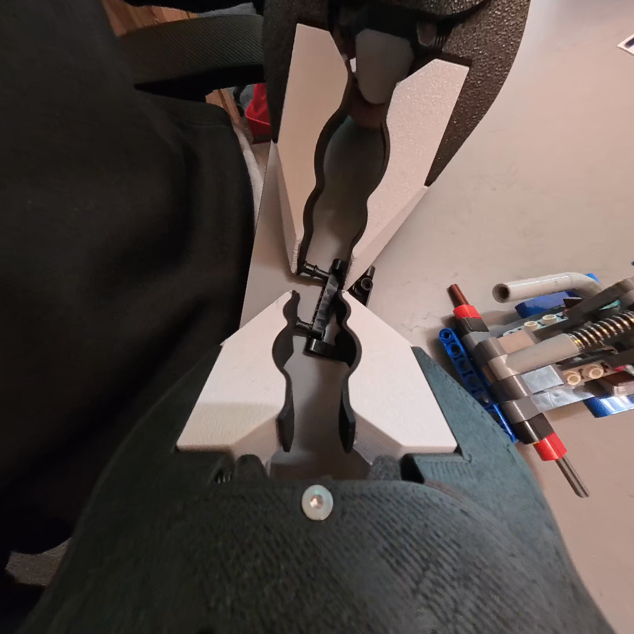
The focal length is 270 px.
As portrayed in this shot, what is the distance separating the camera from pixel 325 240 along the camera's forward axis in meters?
0.170

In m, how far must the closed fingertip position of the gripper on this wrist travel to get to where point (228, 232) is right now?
0.082

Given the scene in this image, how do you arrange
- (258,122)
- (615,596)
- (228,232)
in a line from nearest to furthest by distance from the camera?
(615,596), (228,232), (258,122)

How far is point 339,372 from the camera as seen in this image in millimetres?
145

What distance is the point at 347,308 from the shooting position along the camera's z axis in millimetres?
116

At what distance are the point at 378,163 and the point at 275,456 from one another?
194 millimetres

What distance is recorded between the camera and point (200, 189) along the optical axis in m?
0.187

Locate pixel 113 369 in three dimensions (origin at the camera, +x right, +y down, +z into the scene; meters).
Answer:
(-0.102, 0.026, 0.134)

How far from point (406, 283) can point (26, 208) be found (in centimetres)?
18.6

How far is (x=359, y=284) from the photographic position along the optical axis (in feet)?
0.501

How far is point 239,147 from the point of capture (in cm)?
23.2

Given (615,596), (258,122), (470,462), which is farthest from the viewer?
(258,122)

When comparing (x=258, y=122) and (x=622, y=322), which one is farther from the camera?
(x=258, y=122)

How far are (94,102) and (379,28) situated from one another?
5.62 inches

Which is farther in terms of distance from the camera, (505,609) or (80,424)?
(80,424)

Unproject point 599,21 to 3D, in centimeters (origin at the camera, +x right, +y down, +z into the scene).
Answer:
(21.1, -22.1, 19.9)

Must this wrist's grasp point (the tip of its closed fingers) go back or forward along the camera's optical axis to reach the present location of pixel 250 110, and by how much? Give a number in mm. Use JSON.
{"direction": "forward", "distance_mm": 727}

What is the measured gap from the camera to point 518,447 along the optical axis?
0.126 m

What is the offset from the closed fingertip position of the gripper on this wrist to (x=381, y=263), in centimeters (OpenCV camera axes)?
(3.9, -1.8, 0.9)

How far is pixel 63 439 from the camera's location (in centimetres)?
12.3

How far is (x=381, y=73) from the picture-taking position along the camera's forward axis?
0.415 ft

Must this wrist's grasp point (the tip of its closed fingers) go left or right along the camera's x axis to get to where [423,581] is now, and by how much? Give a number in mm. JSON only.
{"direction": "right", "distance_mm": 16}

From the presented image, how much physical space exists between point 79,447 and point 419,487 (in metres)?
0.159

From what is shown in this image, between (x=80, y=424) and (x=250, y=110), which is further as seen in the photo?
(x=250, y=110)

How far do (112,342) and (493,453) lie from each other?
162 mm

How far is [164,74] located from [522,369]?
0.418 metres

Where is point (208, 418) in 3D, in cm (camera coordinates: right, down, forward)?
(-2.8, 2.6, 6.9)
